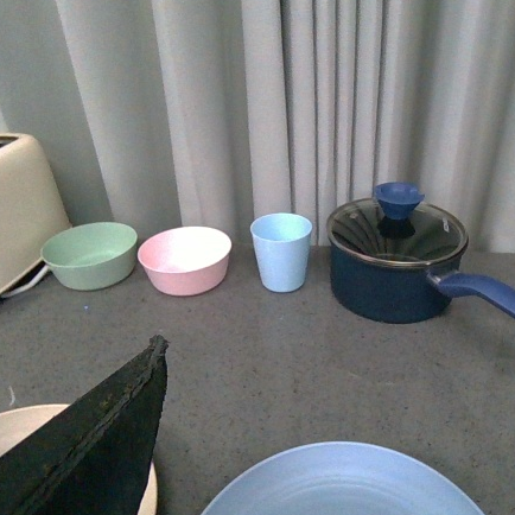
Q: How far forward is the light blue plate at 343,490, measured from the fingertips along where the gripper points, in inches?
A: 5.7 inches
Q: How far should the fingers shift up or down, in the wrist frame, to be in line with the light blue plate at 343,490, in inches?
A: 10.6 inches down
